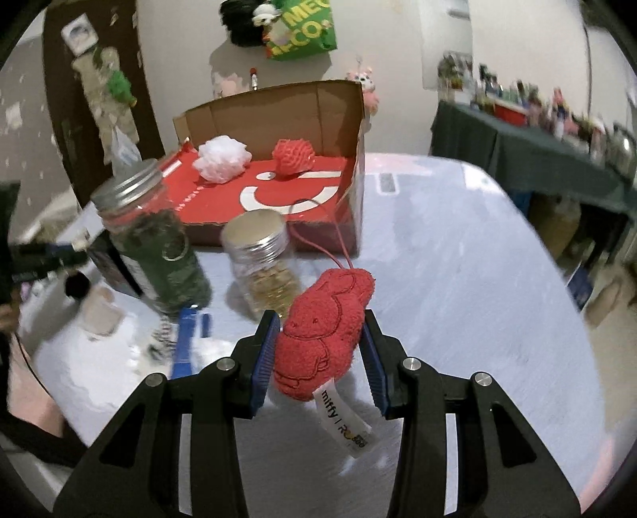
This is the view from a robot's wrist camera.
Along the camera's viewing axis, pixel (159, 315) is 19 cm out.
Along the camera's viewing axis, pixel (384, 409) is 6 cm out.
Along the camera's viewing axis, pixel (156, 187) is 13 cm out.
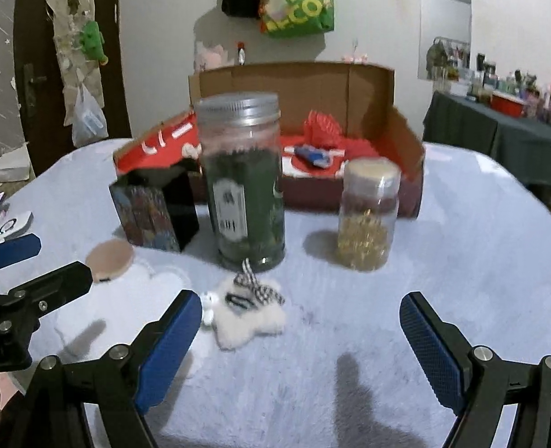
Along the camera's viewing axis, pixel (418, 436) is 10 cm out.
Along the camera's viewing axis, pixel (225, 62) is 130 cm out.
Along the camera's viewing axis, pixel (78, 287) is 12 cm out.
